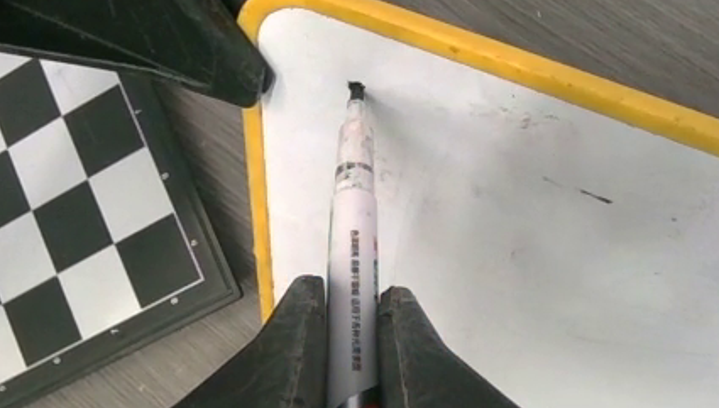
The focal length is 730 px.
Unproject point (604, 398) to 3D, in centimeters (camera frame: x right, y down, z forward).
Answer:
(7.5, 5.9, 22.0)

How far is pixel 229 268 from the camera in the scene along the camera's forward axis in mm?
343

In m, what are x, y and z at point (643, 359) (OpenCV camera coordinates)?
(0.079, 0.043, 0.200)

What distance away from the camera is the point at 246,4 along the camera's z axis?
0.18 m

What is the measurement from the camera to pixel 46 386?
0.36 metres

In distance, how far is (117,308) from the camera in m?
0.35

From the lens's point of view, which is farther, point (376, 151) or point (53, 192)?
point (53, 192)

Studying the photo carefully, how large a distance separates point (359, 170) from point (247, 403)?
0.256ft

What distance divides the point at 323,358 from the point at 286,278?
0.14m

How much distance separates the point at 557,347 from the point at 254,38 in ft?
0.40

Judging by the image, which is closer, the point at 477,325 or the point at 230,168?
the point at 477,325

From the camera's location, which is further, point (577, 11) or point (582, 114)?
point (577, 11)

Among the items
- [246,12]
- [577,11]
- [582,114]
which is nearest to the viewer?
[582,114]

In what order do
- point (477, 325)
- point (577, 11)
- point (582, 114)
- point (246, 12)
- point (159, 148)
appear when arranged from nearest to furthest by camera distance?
point (582, 114) < point (246, 12) < point (477, 325) < point (577, 11) < point (159, 148)

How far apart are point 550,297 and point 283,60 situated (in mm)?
95

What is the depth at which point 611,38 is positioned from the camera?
0.33 metres

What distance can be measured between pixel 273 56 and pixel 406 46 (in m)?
0.04

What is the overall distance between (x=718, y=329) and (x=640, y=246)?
31mm

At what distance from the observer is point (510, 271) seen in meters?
0.20

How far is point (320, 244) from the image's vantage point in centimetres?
22.9

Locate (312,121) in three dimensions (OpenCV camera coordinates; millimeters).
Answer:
(-12, -22, 193)

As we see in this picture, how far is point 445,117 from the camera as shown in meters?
0.17

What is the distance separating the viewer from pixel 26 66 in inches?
14.80
